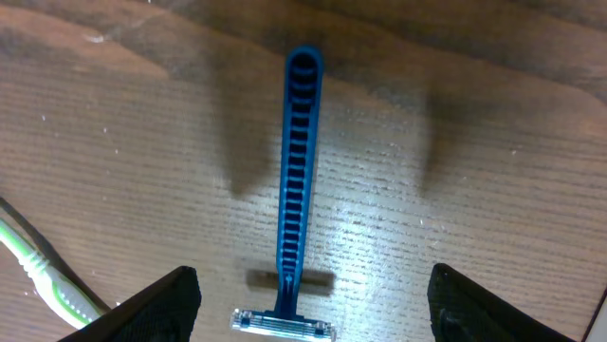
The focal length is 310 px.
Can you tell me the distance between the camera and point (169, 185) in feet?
0.408

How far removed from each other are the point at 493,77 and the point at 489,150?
0.080 feet

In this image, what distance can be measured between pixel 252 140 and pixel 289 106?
2.2cm

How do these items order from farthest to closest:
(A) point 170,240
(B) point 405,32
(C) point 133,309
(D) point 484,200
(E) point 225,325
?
1. (E) point 225,325
2. (A) point 170,240
3. (D) point 484,200
4. (B) point 405,32
5. (C) point 133,309

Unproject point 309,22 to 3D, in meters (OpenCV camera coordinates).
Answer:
(0.001, -0.045, 0.093)

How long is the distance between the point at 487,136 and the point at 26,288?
0.229m

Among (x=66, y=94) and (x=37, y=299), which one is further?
(x=37, y=299)

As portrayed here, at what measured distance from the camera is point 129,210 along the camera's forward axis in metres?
0.132

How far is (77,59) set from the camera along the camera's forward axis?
0.106 m

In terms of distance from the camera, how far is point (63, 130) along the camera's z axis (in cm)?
11.9

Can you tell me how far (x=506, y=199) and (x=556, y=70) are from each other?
1.76 inches

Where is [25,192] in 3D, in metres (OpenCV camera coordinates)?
(-0.123, 0.009, 0.134)

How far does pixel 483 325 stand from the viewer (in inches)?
2.61

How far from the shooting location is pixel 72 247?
0.477ft

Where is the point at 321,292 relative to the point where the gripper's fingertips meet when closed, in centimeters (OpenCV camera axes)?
(0.8, 2.1, 4.4)

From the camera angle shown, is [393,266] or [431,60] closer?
[431,60]

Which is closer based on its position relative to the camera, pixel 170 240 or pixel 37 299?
pixel 170 240

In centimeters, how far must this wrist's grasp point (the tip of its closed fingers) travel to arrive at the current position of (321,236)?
3.3

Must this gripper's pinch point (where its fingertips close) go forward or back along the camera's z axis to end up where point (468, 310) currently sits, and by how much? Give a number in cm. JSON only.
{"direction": "back", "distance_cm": 2.3}

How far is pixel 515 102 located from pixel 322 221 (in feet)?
0.254

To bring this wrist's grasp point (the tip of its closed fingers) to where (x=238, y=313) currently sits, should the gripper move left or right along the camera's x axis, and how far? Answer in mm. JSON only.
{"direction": "left", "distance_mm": 27}

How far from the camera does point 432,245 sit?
0.123 metres

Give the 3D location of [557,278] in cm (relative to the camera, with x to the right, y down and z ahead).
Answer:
(10.1, 4.3, 12.3)

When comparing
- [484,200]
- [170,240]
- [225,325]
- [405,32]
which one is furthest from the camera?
[225,325]

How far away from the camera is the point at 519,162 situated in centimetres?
10.4

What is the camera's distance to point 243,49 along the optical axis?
0.099 meters

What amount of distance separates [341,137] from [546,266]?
9.8cm
